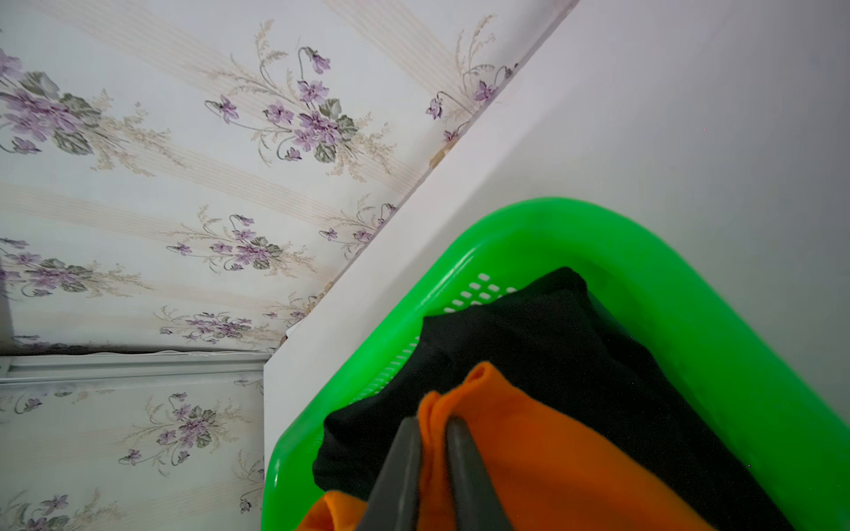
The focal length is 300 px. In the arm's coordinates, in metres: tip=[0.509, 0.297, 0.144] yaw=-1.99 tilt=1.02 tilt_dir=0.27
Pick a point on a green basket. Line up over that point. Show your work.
Green basket: at (766, 413)
Going straight down, the gripper lands at: (586, 392)
Gap right in the picture ~ 0.076 m
Gap up in the picture ~ 0.010 m, ignoring height (the point only appears below the landing spot because of the viewpoint)
Picture right, in the arm's axes = (cos(yaw), sin(yaw)) = (cos(-1.99), sin(-1.99)) = (-0.407, -0.913)
Picture up, in the arm's axes = (-sin(yaw), cos(yaw)) = (0.913, -0.407)
Move = gap right * picture right + gap up * picture up = 0.076 * (-0.407, -0.913) + 0.010 * (0.913, -0.407) = (-0.022, -0.073) m
Goal = tip + move = (0.509, 0.297) + (-0.022, -0.073) = (0.487, 0.224) m
Distance to move = sqrt((-0.022)**2 + (-0.073)**2) = 0.076 m
Lined up already (within 0.02 m)? 0.076 >= 0.02, so no
